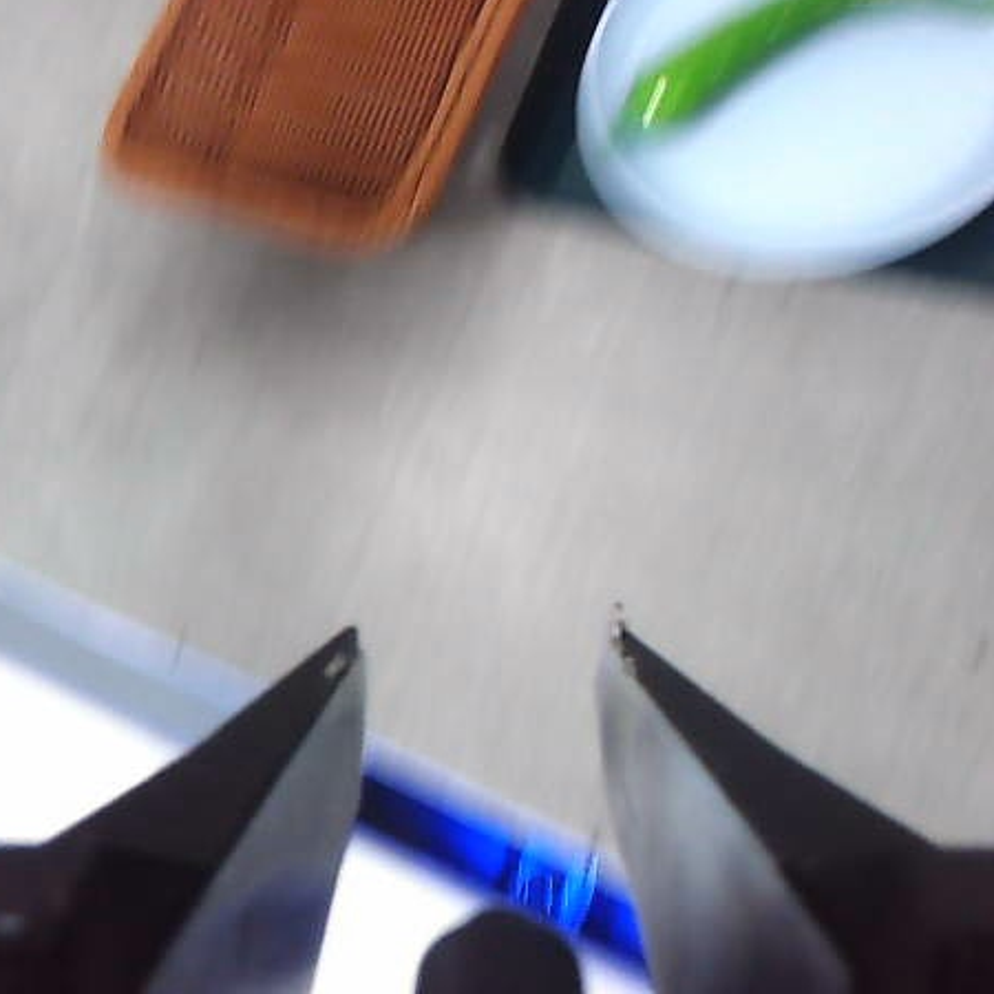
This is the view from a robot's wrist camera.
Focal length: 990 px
- Please report the distance between the fingertips and the pepper at pixel 798,25. [cm] Round it. Tell me briefly.
- Around 40cm to the pepper at pixel 798,25.
